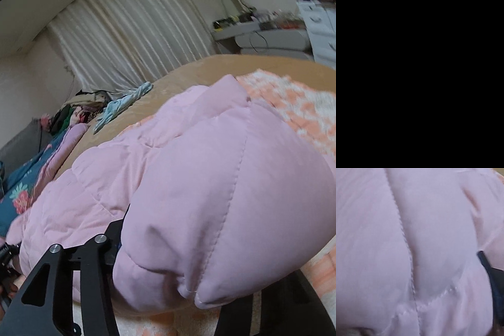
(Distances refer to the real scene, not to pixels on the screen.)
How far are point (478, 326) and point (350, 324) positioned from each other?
58mm

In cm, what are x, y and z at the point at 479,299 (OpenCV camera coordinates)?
(2.8, 2.5, 7.7)

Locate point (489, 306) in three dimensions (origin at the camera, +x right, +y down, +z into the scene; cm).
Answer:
(3.4, 2.9, 7.6)

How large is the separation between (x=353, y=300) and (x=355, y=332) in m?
0.019

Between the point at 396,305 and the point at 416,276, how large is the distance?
1.6 centimetres

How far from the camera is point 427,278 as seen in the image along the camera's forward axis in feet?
0.242

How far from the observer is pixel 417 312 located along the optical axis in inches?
2.87

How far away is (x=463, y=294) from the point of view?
78 mm

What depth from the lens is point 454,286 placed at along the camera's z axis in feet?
0.259

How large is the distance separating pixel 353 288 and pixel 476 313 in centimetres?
5.6

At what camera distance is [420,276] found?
0.240ft

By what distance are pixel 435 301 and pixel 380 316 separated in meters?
0.026

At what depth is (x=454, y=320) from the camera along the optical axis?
7.3 cm

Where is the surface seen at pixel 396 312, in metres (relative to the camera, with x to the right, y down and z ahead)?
(-0.011, 0.027, 0.070)

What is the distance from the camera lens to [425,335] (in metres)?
0.071

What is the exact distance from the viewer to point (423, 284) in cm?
7.4

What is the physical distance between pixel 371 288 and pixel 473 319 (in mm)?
48

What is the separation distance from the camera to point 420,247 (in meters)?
0.074
